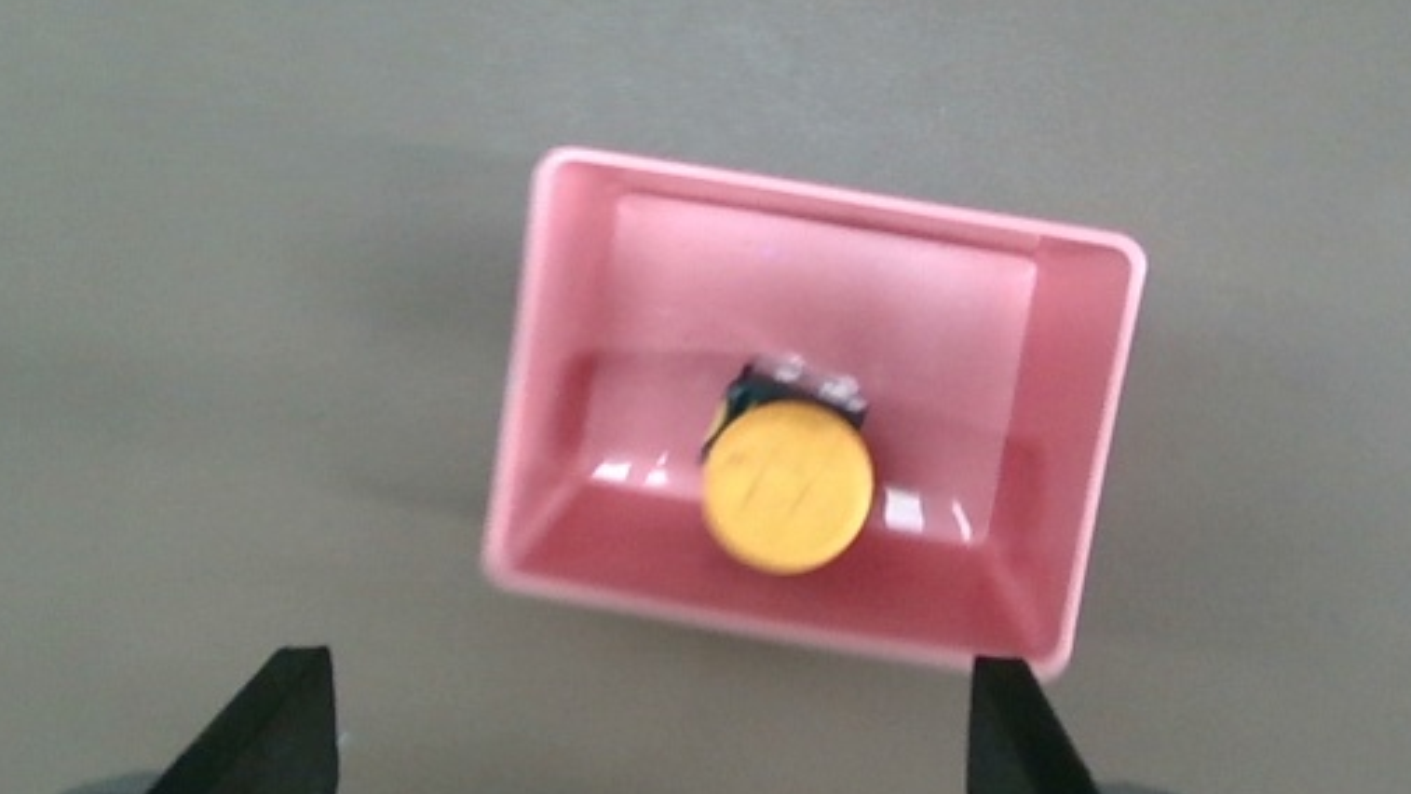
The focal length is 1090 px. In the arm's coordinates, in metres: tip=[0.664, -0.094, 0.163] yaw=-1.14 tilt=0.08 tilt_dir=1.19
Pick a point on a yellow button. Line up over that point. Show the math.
Yellow button: at (786, 473)
Where the gripper would land: (701, 534)
Gap right in the image ≈ 0.020 m
Gap up in the image ≈ 0.014 m
Image right, in the arm's axes = (cos(yaw), sin(yaw)) = (cos(-1.14), sin(-1.14)) = (0.418, -0.909)
Image up, in the arm's axes = (-sin(yaw), cos(yaw)) = (0.909, 0.418)
Move = gap right × image right + gap up × image up = 0.020 × (0.418, -0.909) + 0.014 × (0.909, 0.418) = (0.021, -0.012) m
New position = tip + move = (0.664, -0.094) + (0.021, -0.012) = (0.685, -0.106) m
Distance to move = √(0.021² + (-0.012)²) = 0.024 m
Lined up to begin with (within 0.02 m)? 0.024 ≥ 0.02, so no
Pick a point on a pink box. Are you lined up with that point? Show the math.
Pink box: at (979, 325)
Where the gripper would land: (701, 534)
Gap right in the image ≈ 0.077 m
Gap up in the image ≈ 0.038 m
Image right, in the arm's axes = (cos(yaw), sin(yaw)) = (cos(-1.14), sin(-1.14)) = (0.418, -0.909)
Image up, in the arm's axes = (-sin(yaw), cos(yaw)) = (0.909, 0.418)
Move = gap right × image right + gap up × image up = 0.077 × (0.418, -0.909) + 0.038 × (0.909, 0.418) = (0.067, -0.054) m
New position = tip + move = (0.664, -0.094) + (0.067, -0.054) = (0.731, -0.148) m
Distance to move = √(0.067² + (-0.054)²) = 0.086 m
Lined up (within 0.02 m)? 0.086 ≥ 0.02, so no
